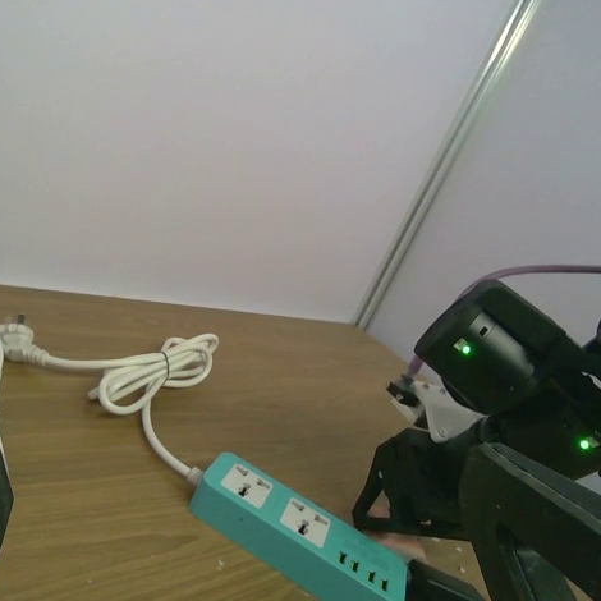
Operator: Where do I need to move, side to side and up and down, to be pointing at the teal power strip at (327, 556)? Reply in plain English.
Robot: The sideways and vertical offset from the gripper's axis to the teal power strip is 6.5 cm right and 23.2 cm down.
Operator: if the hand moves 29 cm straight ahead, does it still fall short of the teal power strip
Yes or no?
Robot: no
